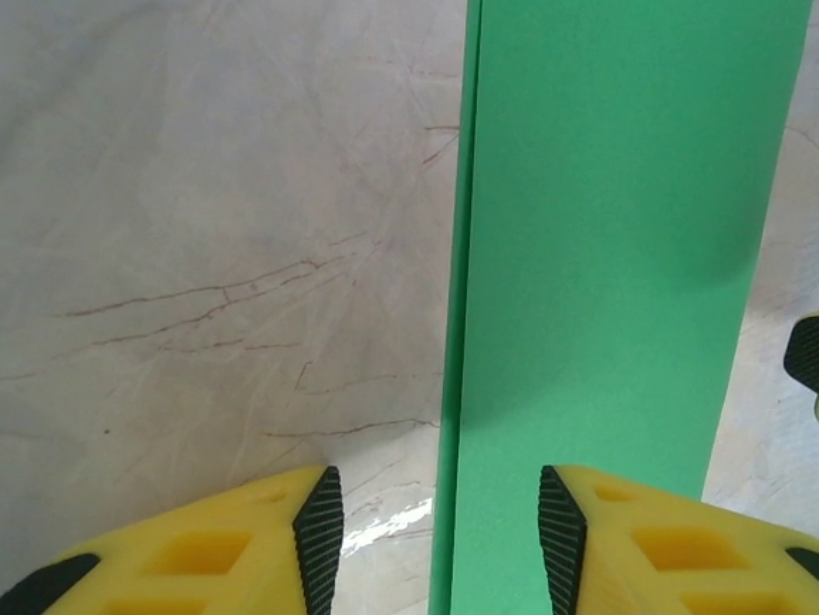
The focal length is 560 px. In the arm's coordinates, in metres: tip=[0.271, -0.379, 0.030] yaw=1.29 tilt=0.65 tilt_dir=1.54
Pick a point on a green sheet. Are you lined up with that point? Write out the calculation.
Green sheet: pixel (630, 88)
Spot straight below the gripper: (403, 460)
Offset right in the image ≈ 0.052 m
Offset up in the image ≈ 0.064 m
Image right, in the arm's axes = (cos(yaw), sin(yaw)) = (cos(1.29), sin(1.29)) = (0.277, 0.961)
Image up, in the arm's axes = (-sin(yaw), cos(yaw)) = (-0.961, 0.277)
Move = offset right × image right + offset up × image up = 0.052 × (0.277, 0.961) + 0.064 × (-0.961, 0.277) = (-0.047, 0.068) m
New position = tip + move = (0.271, -0.379) + (-0.047, 0.068) = (0.224, -0.311) m
Length of the move = √((-0.047)² + 0.068²) = 0.083 m
Lined up (within 0.02 m)? 0.083 ≥ 0.02, so no
